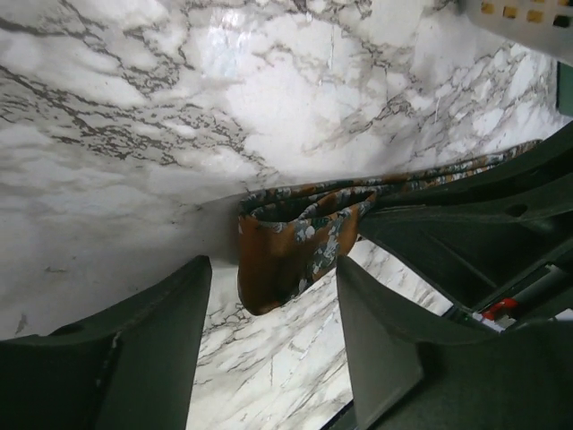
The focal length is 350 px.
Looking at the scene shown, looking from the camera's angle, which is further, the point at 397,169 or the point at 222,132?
the point at 397,169

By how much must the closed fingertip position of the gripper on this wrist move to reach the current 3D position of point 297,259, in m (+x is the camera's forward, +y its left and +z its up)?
(0.009, -0.010, 0.001)

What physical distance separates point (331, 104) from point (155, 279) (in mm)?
114

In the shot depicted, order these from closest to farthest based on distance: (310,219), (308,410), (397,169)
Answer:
(310,219)
(397,169)
(308,410)

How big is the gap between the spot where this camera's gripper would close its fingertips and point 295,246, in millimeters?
12

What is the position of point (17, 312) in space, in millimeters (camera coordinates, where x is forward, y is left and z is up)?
(107, 84, -29)

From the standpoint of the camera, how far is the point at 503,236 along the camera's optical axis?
6.99 inches

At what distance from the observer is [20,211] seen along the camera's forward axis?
0.097m

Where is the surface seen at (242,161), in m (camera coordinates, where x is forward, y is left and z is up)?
(0.146, 0.020, 0.024)

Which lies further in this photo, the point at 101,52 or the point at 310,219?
the point at 310,219

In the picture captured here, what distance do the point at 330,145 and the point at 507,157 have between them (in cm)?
35.3

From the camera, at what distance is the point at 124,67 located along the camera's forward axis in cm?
10.2

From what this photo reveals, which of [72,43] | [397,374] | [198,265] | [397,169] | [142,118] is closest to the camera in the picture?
[397,374]

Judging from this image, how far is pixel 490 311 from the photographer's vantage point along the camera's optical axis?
0.193 meters

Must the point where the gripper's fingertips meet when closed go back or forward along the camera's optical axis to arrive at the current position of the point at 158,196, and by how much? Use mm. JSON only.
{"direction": "back", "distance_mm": 24}

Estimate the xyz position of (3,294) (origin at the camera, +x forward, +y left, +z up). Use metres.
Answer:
(0.102, 0.084, -0.022)

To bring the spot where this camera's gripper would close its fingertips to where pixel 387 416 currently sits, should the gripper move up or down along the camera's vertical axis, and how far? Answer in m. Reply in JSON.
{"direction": "down", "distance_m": 0.024}

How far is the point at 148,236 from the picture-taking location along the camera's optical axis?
0.129 metres

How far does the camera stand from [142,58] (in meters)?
0.104

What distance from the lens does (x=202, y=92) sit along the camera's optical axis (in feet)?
0.400

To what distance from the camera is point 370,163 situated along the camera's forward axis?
0.712 feet

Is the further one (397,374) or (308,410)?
(308,410)

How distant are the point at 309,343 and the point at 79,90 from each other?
215 mm

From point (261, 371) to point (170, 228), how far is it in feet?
0.430

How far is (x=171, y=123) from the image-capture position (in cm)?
11.8

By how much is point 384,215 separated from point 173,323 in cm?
13.4
